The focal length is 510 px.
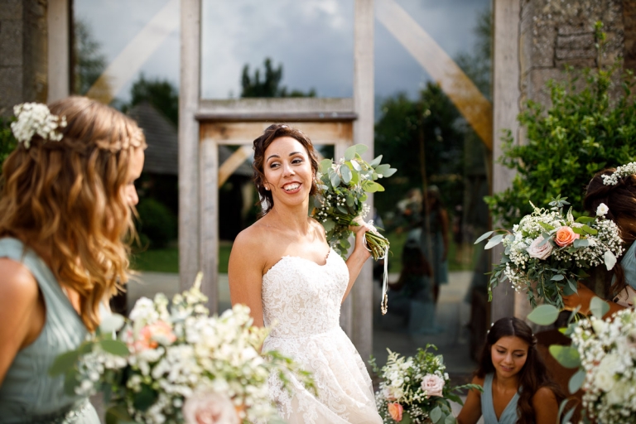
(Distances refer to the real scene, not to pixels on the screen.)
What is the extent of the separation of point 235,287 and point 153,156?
9.37 feet

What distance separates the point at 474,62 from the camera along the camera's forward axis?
14.4ft

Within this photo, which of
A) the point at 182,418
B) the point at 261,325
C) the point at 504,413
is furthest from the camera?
the point at 504,413

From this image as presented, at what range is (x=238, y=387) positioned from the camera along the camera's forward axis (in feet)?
4.61

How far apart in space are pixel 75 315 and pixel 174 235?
3166mm

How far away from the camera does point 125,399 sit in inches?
56.4

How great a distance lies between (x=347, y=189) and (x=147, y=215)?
8.73ft

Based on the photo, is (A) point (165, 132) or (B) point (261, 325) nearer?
(B) point (261, 325)

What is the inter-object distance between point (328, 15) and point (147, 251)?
2.71 metres

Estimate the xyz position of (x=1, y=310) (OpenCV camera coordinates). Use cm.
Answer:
(-82, 26, 133)

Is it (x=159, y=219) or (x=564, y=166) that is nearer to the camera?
(x=564, y=166)

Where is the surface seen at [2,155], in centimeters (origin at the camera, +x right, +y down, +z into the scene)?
(-225, -40, 366)

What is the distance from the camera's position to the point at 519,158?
3938 millimetres

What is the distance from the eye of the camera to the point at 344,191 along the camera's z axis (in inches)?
110

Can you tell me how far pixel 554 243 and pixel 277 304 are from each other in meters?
1.31

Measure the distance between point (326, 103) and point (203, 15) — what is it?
4.25 ft

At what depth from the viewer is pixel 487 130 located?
14.3 feet

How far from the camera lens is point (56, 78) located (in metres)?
4.39

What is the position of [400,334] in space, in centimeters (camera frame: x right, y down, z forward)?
(72, 108, 449)

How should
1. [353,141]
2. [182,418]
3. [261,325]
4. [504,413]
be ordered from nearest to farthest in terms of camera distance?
[182,418]
[261,325]
[504,413]
[353,141]

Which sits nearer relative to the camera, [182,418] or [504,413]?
[182,418]

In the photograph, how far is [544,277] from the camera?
2416 mm

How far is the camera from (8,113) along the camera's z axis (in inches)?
158
